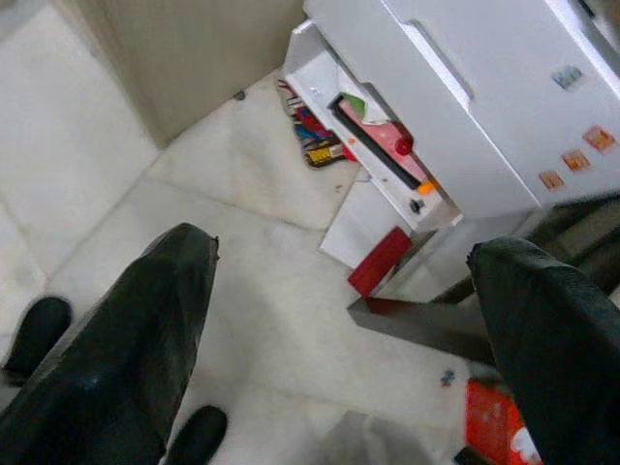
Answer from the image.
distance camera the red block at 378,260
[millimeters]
698 mm

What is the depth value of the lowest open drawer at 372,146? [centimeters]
65.5 cm

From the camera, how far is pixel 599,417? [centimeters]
6.2 cm

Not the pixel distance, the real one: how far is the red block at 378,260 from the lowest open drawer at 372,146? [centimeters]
19.8 cm

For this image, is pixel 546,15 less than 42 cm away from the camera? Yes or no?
yes

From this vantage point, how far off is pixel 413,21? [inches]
15.8 in

